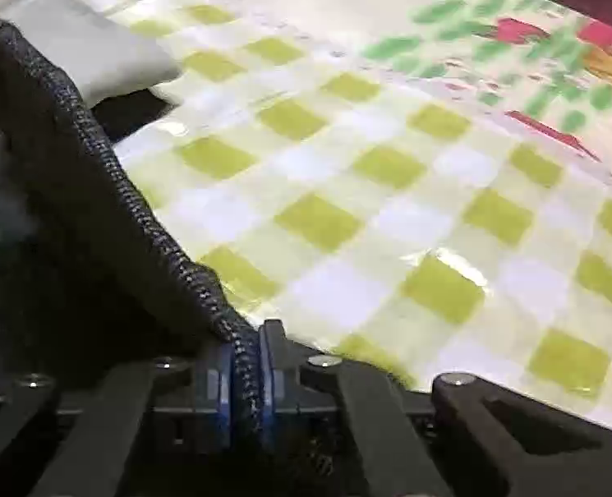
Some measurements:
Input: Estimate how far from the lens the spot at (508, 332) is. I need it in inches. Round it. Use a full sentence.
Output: Relative to the camera, the spot at (508, 332) sits at a depth of 16 in.
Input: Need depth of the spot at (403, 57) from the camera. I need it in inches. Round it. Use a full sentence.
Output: In this image, the depth of the spot at (403, 57) is roughly 29 in.
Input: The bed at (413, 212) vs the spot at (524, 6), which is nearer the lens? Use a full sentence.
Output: Measured from the camera, the closer of the bed at (413, 212) and the spot at (524, 6) is the bed at (413, 212).
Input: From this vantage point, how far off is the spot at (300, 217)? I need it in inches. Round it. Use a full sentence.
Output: The camera is separated from the spot at (300, 217) by 18 in.
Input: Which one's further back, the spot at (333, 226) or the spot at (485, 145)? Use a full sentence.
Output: Between the spot at (333, 226) and the spot at (485, 145), the more distant from the lens is the spot at (485, 145).
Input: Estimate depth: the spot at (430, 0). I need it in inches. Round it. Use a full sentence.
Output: Relative to the camera, the spot at (430, 0) sits at a depth of 38 in.
